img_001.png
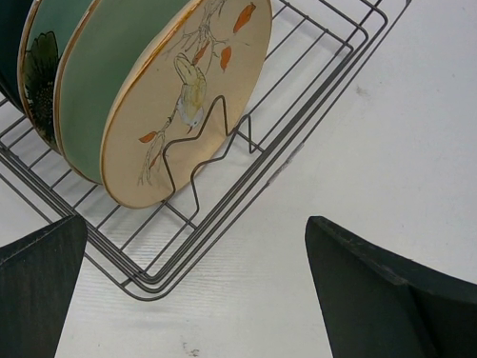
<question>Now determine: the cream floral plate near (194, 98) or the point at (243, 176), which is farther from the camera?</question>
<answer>The point at (243, 176) is farther.</answer>
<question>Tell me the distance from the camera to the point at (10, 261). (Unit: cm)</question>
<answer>The depth is 9.1 centimeters.</answer>
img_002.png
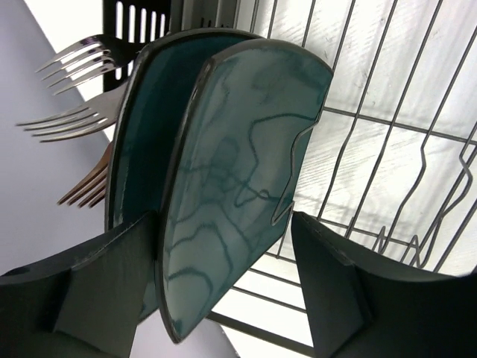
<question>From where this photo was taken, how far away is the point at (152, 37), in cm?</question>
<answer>About 20.8 centimeters.</answer>
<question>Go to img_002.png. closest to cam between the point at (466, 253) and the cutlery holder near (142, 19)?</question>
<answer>That would be the cutlery holder near (142, 19).</answer>
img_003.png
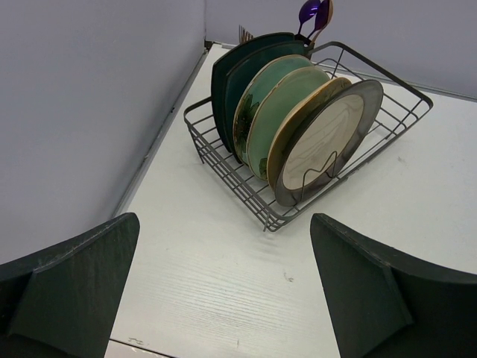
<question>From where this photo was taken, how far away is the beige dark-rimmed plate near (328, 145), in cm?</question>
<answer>The depth is 44.9 centimeters.</answer>
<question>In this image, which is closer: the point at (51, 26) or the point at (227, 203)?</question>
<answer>I'd say the point at (51, 26).</answer>
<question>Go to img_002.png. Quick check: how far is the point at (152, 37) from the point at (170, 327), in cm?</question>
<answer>roughly 19.4 centimeters</answer>
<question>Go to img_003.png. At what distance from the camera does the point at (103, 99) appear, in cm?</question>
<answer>Roughly 40.9 centimeters.</answer>
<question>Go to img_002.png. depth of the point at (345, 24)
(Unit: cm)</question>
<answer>It's about 24.6 centimeters away.</answer>
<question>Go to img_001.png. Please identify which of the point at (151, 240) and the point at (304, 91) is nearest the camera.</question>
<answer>That would be the point at (151, 240).</answer>
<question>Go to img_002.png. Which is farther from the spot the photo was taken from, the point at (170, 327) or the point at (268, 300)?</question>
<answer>the point at (268, 300)</answer>
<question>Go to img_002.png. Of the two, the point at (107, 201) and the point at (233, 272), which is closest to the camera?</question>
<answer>The point at (107, 201), it seems.</answer>
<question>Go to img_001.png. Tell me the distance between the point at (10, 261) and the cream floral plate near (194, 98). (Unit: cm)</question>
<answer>roughly 22.8 centimeters</answer>
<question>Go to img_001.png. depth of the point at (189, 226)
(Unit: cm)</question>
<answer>Close to 37.2 centimeters.</answer>
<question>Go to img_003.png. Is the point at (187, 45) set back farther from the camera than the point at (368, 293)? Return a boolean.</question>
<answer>true</answer>
